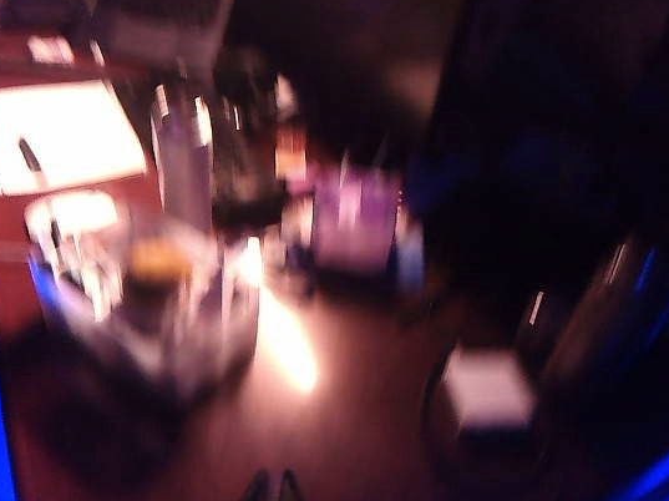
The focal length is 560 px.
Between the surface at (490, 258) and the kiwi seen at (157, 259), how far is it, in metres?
~0.479 m.
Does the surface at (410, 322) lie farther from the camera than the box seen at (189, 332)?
Yes.
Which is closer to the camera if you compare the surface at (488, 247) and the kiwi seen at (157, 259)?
The kiwi seen at (157, 259).
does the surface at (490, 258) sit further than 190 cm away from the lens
No.
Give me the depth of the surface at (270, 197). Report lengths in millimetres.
~831 mm.
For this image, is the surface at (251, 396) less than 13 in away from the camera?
No.
